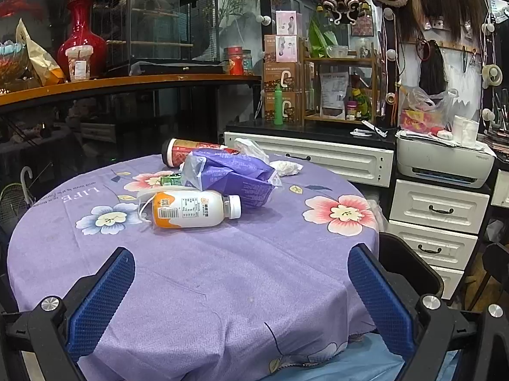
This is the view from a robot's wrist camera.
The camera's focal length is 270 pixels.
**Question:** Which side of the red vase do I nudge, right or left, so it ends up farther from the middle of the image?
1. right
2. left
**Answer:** 1. right

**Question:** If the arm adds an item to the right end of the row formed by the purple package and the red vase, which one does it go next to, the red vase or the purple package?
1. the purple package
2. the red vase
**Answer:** 1. the purple package

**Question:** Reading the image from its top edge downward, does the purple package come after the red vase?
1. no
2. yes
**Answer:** 2. yes

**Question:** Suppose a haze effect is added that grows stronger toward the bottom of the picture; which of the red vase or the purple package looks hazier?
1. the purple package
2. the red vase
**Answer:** 1. the purple package

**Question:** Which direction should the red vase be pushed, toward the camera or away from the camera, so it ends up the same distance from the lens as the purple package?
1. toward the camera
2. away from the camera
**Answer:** 1. toward the camera

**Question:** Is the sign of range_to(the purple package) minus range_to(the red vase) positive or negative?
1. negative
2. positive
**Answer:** 1. negative

